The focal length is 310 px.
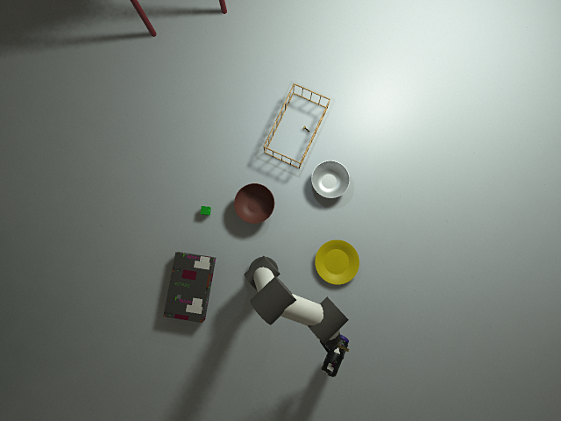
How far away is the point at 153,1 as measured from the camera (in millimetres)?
1614

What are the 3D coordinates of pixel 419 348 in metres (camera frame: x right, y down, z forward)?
(0.634, 0.630, 1.420)

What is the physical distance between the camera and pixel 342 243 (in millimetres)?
1456

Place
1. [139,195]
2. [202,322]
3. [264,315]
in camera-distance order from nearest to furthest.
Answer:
1. [264,315]
2. [202,322]
3. [139,195]

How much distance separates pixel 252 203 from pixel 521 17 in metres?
1.687

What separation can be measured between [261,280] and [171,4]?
4.882ft

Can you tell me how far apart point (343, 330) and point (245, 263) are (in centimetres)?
54.2

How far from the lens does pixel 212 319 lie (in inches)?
56.45

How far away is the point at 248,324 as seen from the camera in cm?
143.2

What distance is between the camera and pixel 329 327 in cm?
101.0

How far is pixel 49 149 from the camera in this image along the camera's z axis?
1.524 m

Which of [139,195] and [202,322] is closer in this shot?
[202,322]

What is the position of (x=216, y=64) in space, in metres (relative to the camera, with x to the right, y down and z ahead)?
(-0.326, -0.738, 1.575)

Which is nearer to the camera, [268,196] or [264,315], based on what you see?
[264,315]

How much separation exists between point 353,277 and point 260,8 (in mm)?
1434

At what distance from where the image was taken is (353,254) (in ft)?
4.763

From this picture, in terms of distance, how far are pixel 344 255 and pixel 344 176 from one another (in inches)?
14.70

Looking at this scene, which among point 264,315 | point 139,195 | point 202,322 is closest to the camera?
point 264,315

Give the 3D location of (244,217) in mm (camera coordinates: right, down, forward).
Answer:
(-169, 35, 1450)

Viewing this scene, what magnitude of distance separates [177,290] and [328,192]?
0.827 m

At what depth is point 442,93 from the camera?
155.9cm

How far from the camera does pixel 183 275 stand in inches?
55.20

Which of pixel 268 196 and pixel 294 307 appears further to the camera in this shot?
pixel 268 196
